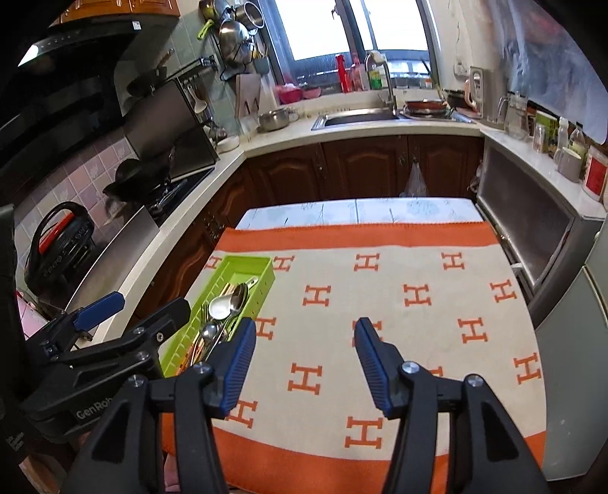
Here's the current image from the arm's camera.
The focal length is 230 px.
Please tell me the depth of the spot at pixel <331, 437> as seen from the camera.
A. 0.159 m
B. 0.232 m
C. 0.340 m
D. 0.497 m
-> B.
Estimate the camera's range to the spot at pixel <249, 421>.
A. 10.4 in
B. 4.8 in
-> A.
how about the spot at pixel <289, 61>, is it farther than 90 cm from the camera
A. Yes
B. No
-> A.
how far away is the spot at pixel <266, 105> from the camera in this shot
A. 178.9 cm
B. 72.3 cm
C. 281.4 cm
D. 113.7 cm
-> D.
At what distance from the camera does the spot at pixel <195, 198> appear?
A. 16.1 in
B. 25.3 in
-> B.
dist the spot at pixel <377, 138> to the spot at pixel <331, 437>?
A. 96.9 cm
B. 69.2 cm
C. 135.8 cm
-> A.
